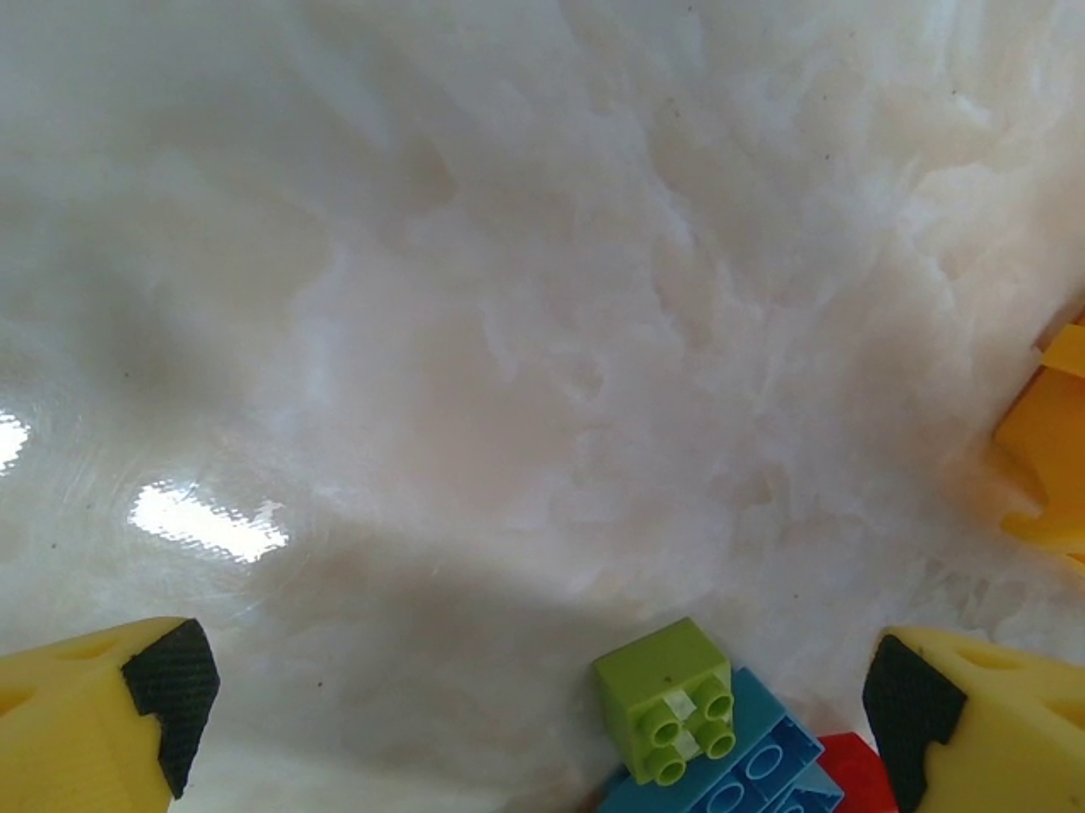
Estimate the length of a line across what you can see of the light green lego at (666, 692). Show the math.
True size ≈ 3.5 cm
Edges: (642, 640), (696, 755)
Apparent size = √((696 − 642)² + (755 − 640)²) = 127 px
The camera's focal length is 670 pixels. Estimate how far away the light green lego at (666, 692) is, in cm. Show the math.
Distance from the camera = focal length × true size ÷ apparent size = 670 × 3.5 ÷ 127 = 18.5 cm
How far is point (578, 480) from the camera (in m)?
0.16
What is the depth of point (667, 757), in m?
0.17
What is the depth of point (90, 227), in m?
0.10
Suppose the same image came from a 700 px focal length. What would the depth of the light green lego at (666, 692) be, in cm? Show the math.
Distance from the camera = focal length × true size ÷ apparent size = 700 × 3.5 ÷ 127 = 19.3 cm
